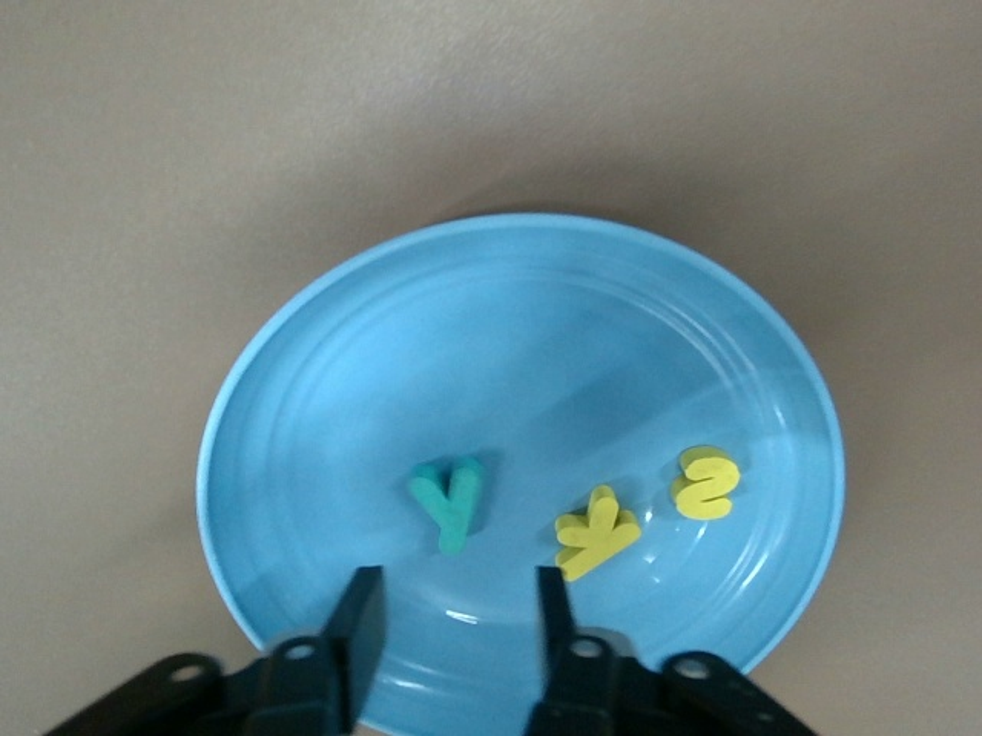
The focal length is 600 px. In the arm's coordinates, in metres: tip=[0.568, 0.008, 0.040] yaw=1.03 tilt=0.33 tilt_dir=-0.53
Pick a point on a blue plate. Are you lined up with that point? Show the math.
Blue plate: pixel (568, 351)
Spot straight below the gripper: (463, 521)
Offset right in the image ≈ 0.033 m
Offset up in the image ≈ 0.056 m
Image right, in the arm's axes = (cos(yaw), sin(yaw)) = (cos(1.03), sin(1.03)) = (0.515, 0.857)
Image up, in the arm's axes = (-sin(yaw), cos(yaw)) = (-0.857, 0.515)
Move = offset right × image right + offset up × image up = 0.033 × (0.515, 0.857) + 0.056 × (-0.857, 0.515) = (-0.031, 0.057) m
Goal = tip + move = (0.568, 0.008) + (-0.031, 0.057) = (0.537, 0.065) m
Length of the move = √((-0.031)² + 0.057²) = 0.065 m
Lined up (within 0.02 m)? 0.065 ≥ 0.02, so no
